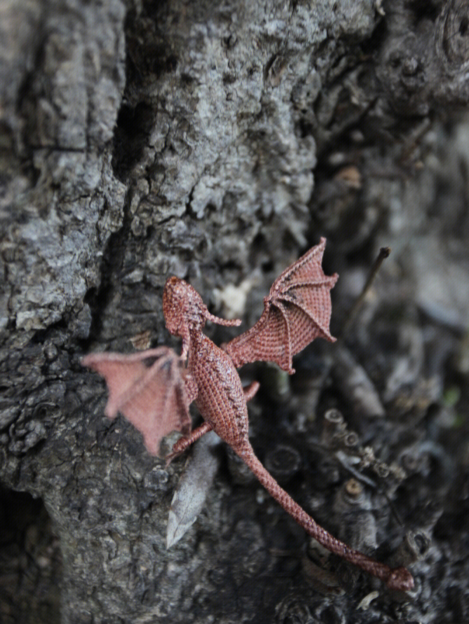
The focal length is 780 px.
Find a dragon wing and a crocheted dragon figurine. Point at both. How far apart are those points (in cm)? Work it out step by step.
Dragon wing: pixel (289, 314), depth ≈ 16.2 cm
Crocheted dragon figurine: pixel (222, 386), depth ≈ 15.3 cm
Offset across the image ≈ 2.0 cm
Depth offset = 16.2 - 15.3 = 0.9 cm
Straight-line distance = sqrt(offset across the image^2 + depth offset^2) = sqrt(2.0^2 + 0.9^2) = 2.2 cm
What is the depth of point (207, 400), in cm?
15.3
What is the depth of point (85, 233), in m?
0.151
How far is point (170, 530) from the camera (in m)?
0.156
